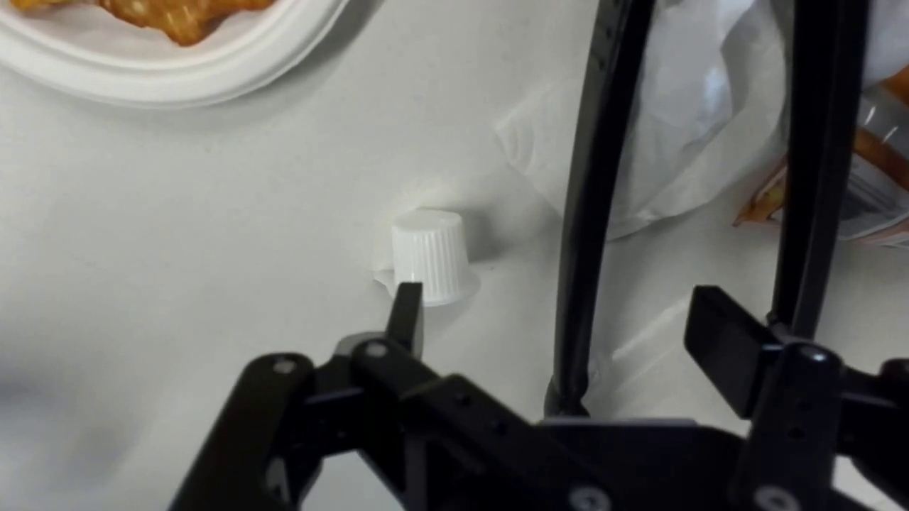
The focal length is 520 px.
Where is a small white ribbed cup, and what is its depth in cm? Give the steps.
Location: (427, 229)
Endpoints: (416, 210), (442, 305)
Apparent size = √((442 - 416)² + (305 - 210)²) = 98 px
Physical size ≈ 3.8 cm
Depth = focal length × physical size / apparent size = 520 × 3.8 / 98 = 20.2 cm
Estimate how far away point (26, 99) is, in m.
0.18
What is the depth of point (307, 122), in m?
0.19
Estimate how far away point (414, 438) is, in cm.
9.4
